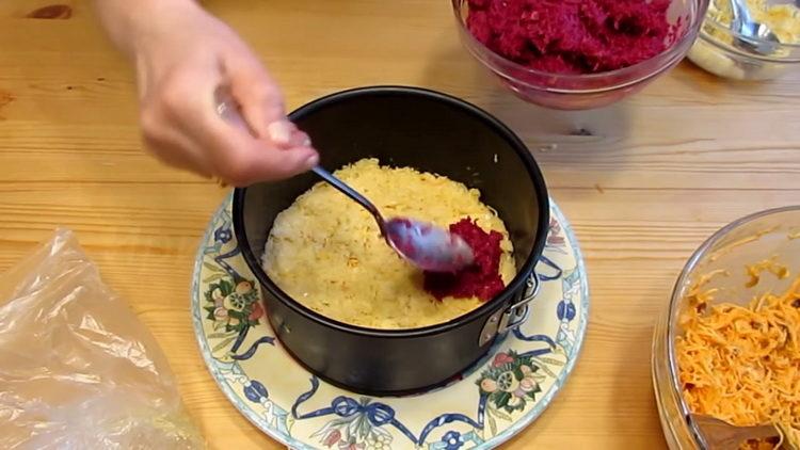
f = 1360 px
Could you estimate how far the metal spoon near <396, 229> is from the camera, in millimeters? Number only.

802

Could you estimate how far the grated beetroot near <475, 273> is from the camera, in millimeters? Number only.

820

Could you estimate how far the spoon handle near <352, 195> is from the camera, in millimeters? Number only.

777

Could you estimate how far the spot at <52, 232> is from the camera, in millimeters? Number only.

868

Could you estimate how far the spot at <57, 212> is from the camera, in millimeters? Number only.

883

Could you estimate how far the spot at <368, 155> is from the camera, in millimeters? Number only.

895

